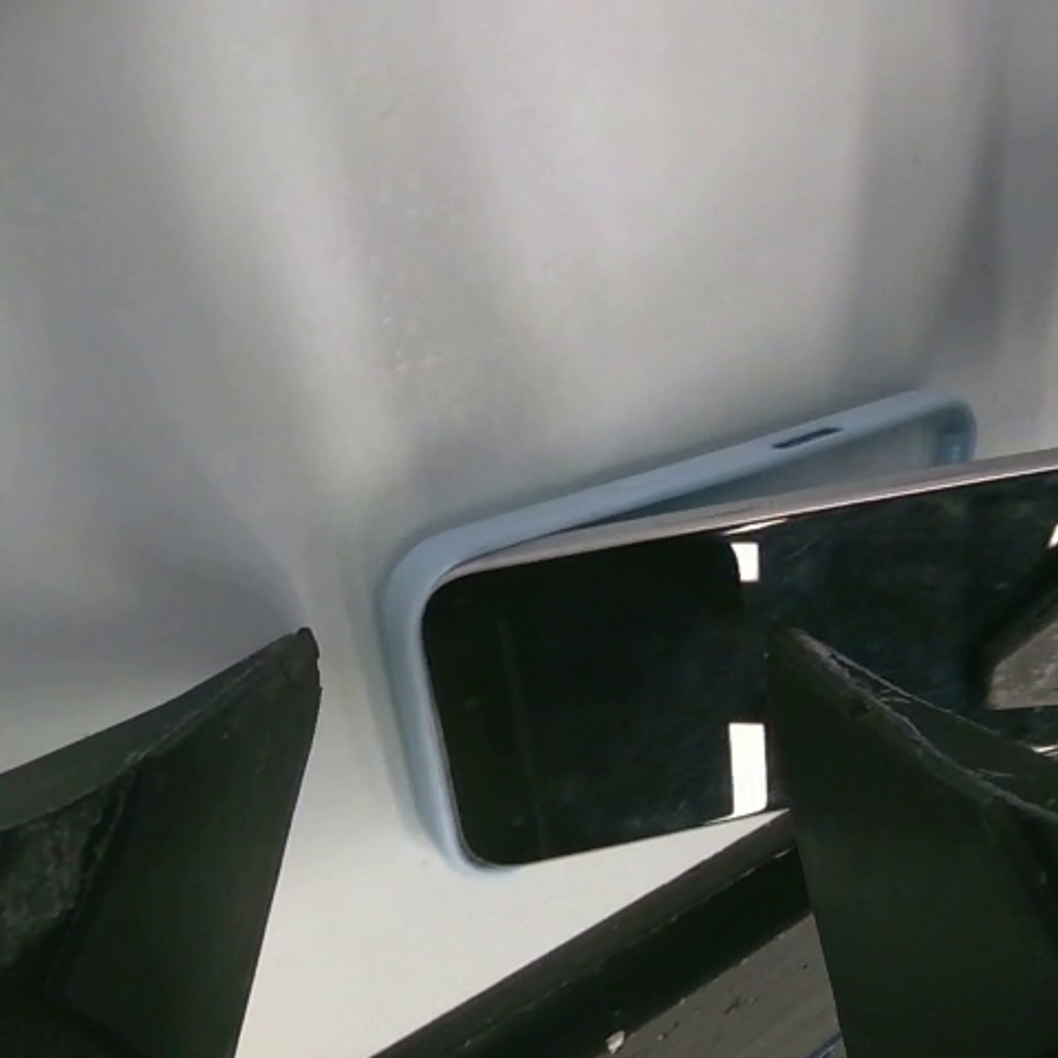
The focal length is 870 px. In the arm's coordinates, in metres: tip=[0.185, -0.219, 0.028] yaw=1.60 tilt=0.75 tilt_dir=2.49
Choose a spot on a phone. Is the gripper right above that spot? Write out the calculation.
Phone: at (594, 655)
Going straight down, the gripper lands at: (531, 628)
Gap right in the picture ≈ 0.010 m
Gap up in the picture ≈ -0.005 m
Picture right, in the arm's axes = (cos(yaw), sin(yaw)) = (cos(1.60), sin(1.60)) = (-0.029, 1.000)
Picture up, in the arm's axes = (-sin(yaw), cos(yaw)) = (-1.000, -0.029)
Move = gap right × picture right + gap up × picture up = 0.010 × (-0.029, 1.000) + (-0.005) × (-1.000, -0.029) = (0.005, 0.010) m
Goal = tip + move = (0.185, -0.219) + (0.005, 0.010) = (0.190, -0.209) m
Distance to move = √(0.005² + 0.010²) = 0.011 m
Lined up (within 0.02 m)? 0.011 < 0.02, so yes
